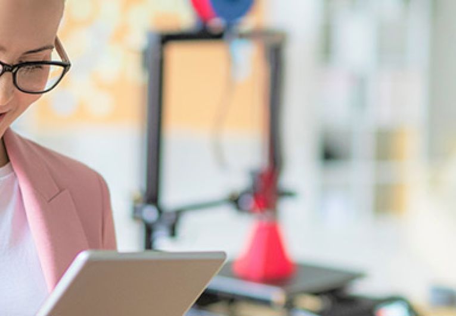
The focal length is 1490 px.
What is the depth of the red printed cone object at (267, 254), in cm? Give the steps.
Edges: (263, 219), (263, 282)
Actual size ≈ 13.5 cm
Apparent size = 282 - 219 = 63 px
Distance from the camera = focal length · actual size / apparent size = 1490 · 13.5 / 63 = 319.3 cm
